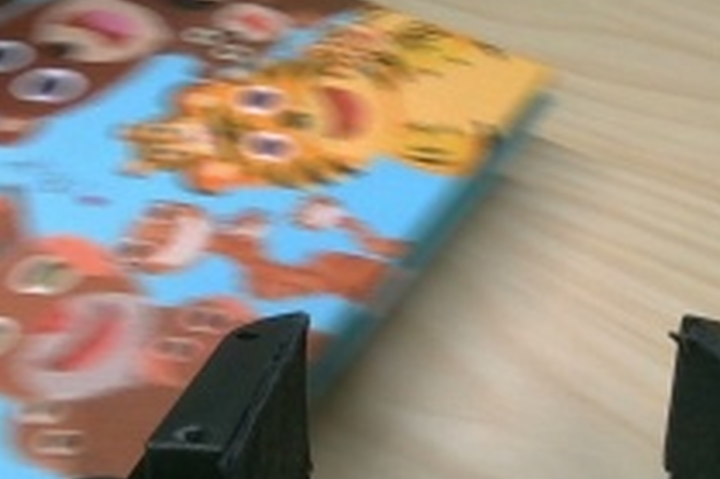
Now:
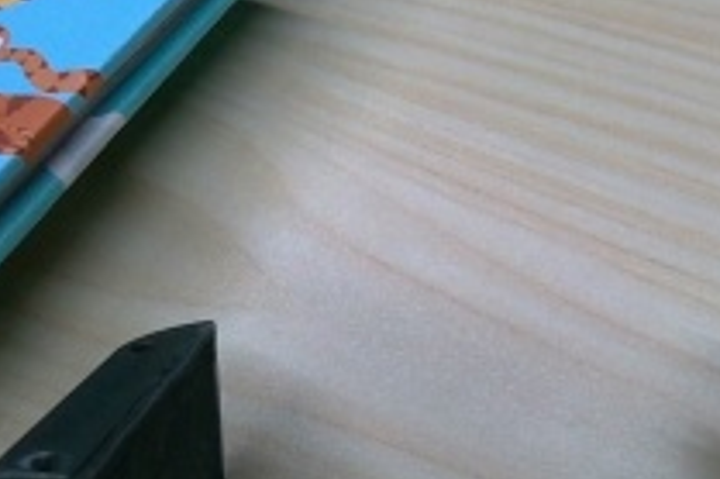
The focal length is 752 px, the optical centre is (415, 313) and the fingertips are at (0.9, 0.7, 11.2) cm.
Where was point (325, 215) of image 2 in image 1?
[538, 354]
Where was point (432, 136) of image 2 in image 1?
[622, 295]
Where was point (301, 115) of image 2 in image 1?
[519, 267]
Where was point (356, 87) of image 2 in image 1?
[561, 247]
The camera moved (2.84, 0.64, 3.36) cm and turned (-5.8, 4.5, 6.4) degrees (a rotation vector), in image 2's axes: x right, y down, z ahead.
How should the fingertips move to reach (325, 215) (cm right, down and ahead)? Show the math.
In image 1: (538, 354)
Lens distortion: small
With the camera's turn undone = (538, 354) rotated by (5.8, -4.5, -6.4) degrees = (478, 267)
Parallax in x = 478 - 325 = 153 px
Pixels from centre = 478 - 415 = 63 px
Depth = (focal length × move right - pixels from centre × move ahead) / parallax = (752 × 2.84 - 63 × 3.36) / 153 = (2135.68 - 211.68) / 153 = 1924 / 153 = 12.6 cm
Right of the camera = (x - centre x) × depth / focal length = (325 - 415) × 12.6 / 752 = -1.5 cm
Down from the camera = (y - centre y) × depth / focal length = (215 - 313) × 12.6 / 752 = -1.6 cm
Offset = (right, down, depth) - fingertips = (-1.5, -1.6, 12.6) - (0.9, 0.7, 11.2) = (-2.4, -2.3, 1.4) cm
Between the fingers? no
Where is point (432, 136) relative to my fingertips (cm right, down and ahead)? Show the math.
In image 1: (622, 295)
Lens distortion: small
With the camera's turn undone = (622, 295) rotated by (5.8, -4.5, -6.4) degrees = (554, 200)
Parallax in x = 554 - 432 = 122 px
Pixels from centre = 554 - 415 = 139 px
Depth = (focal length × move right - pixels from centre × move ahead) / parallax = (752 × 2.84 - 139 × 3.36) / 122 = (2135.68 - 467.04) / 122 = 1668.64 / 122 = 13.7 cm
Right of the camera = (x - centre x) × depth / focal length = (432 - 415) × 13.7 / 752 = 0.3 cm
Down from the camera = (y - centre y) × depth / focal length = (136 - 313) × 13.7 / 752 = -3.2 cm
Offset = (right, down, depth) - fingertips = (0.3, -3.2, 13.7) - (0.9, 0.7, 11.2) = (-0.6, -3.9, 2.5) cm
Between the fingers? no
